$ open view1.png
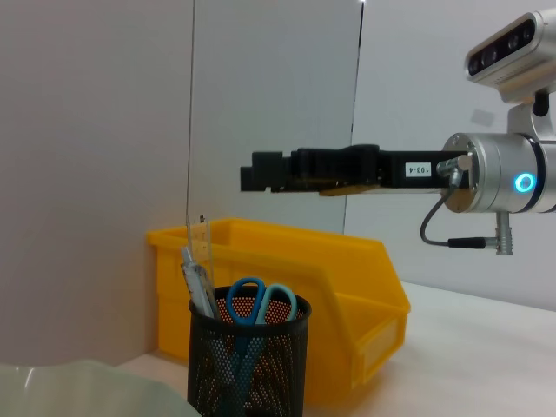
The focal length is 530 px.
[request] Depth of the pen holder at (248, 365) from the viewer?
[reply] 327 millimetres
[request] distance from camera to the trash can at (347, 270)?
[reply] 537 millimetres
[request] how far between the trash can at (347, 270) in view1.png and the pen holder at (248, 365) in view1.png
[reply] 231 millimetres
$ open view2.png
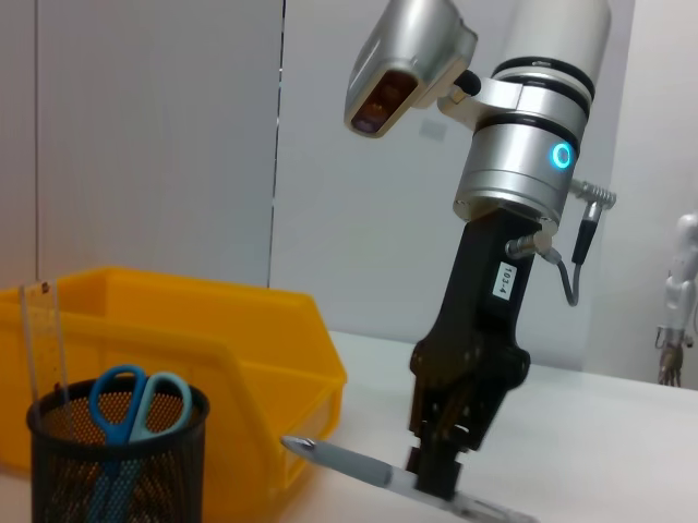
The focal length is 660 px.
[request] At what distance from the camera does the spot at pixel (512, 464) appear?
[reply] 526 millimetres
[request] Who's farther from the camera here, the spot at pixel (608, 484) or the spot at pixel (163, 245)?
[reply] the spot at pixel (163, 245)
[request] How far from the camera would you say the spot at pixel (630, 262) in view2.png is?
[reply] 2304 millimetres
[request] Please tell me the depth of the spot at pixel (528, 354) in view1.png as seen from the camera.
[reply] 584 millimetres
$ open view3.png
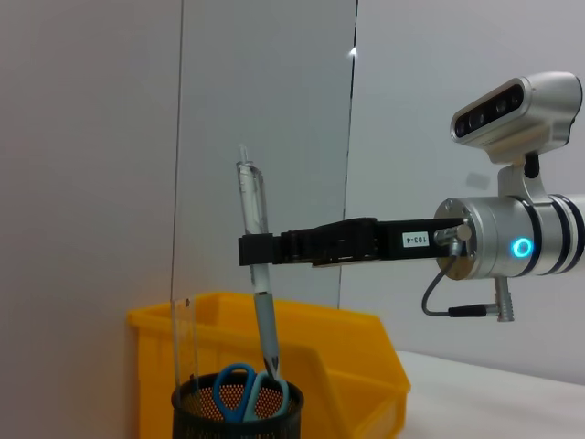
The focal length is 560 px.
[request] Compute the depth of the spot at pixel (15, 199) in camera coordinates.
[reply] 390 millimetres
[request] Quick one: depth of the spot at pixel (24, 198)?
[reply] 395 millimetres
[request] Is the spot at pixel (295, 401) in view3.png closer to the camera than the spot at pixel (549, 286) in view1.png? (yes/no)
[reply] yes
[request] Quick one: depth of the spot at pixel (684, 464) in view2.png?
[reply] 553 millimetres
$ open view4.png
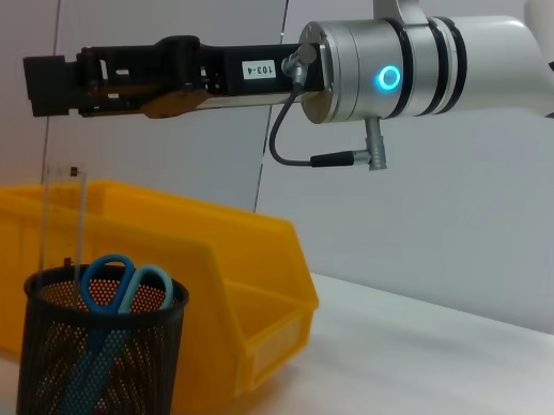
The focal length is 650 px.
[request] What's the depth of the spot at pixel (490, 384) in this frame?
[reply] 580 millimetres
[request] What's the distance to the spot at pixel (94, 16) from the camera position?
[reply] 533 millimetres
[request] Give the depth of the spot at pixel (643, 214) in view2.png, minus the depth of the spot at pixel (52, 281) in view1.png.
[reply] 1850 millimetres
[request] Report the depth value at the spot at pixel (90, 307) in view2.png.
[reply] 532 millimetres
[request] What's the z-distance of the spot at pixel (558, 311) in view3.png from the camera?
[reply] 757 millimetres
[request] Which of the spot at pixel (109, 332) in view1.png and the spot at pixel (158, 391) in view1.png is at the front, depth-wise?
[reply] the spot at pixel (158, 391) in view1.png
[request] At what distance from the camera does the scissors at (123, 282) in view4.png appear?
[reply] 380 millimetres
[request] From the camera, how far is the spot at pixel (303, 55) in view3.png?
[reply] 726 millimetres
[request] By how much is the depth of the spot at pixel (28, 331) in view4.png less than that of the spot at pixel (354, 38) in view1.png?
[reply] 501 millimetres
